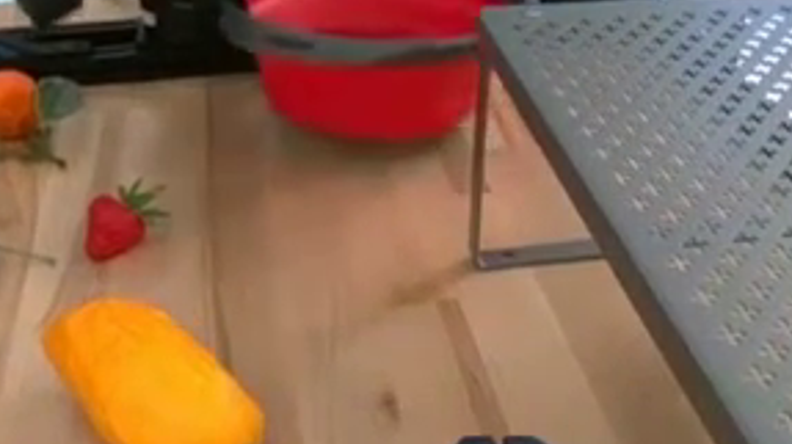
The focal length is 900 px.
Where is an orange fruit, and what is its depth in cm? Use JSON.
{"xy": [4, 97], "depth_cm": 56.1}
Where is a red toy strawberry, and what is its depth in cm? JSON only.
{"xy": [120, 213], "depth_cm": 47.3}
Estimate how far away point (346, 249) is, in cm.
49.4
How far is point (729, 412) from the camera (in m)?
0.21
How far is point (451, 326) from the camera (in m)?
0.45
